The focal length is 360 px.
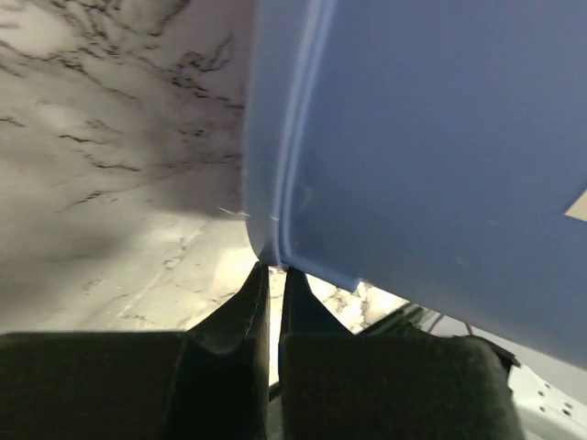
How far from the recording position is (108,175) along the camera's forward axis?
13.0 centimetres

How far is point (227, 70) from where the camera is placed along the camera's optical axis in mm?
158

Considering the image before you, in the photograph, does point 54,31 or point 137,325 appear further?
point 137,325

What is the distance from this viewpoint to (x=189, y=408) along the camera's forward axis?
0.141 ft

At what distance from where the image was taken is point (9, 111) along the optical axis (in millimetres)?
102

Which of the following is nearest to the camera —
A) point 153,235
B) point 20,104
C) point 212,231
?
point 20,104

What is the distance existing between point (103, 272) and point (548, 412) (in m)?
0.505

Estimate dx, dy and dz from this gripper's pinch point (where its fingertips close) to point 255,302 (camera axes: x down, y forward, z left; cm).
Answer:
(0.3, -4.9, 0.5)

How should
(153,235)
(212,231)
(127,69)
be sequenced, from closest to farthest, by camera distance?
(127,69), (153,235), (212,231)

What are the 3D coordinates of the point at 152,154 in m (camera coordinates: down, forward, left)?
(-0.028, 0.142, 0.057)

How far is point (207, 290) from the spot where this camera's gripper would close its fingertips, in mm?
60

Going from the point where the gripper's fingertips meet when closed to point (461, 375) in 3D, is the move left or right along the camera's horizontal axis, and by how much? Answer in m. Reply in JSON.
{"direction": "right", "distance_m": 0.021}

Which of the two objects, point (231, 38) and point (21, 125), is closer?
point (21, 125)

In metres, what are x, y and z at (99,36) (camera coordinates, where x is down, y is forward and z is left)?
(-0.061, 0.114, 0.063)

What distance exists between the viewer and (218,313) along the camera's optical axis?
9.2cm

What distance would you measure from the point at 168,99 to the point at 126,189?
0.127 feet

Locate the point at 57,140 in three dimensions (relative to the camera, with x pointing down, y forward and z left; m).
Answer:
(-0.027, 0.114, 0.077)

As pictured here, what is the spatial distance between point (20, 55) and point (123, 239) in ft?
0.226

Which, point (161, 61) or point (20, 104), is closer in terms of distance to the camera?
point (20, 104)

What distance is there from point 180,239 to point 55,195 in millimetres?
57

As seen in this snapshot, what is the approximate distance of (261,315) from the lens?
9.3 centimetres

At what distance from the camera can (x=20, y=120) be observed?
105 millimetres

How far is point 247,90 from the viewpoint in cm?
17.0

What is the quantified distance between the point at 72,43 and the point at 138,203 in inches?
2.31

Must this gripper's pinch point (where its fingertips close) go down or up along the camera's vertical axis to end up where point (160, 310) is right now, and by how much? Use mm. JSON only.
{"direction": "down", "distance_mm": 21}

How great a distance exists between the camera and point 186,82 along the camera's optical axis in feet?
0.472

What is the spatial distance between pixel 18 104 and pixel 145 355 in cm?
10.8
